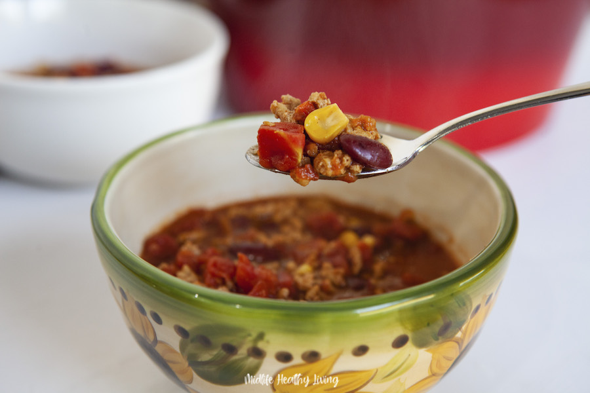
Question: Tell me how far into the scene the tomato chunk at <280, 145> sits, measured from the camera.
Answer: Approximately 11.1 inches

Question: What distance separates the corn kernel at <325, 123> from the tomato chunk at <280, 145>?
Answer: Approximately 0.6 inches

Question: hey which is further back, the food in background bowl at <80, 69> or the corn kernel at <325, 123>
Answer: The food in background bowl

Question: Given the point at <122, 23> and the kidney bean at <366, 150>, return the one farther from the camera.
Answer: The point at <122, 23>

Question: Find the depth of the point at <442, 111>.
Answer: Approximately 16.7 inches

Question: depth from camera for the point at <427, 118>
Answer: Approximately 16.8 inches

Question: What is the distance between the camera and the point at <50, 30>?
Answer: Approximately 18.7 inches

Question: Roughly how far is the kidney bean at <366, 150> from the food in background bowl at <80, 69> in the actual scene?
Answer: Approximately 8.7 inches

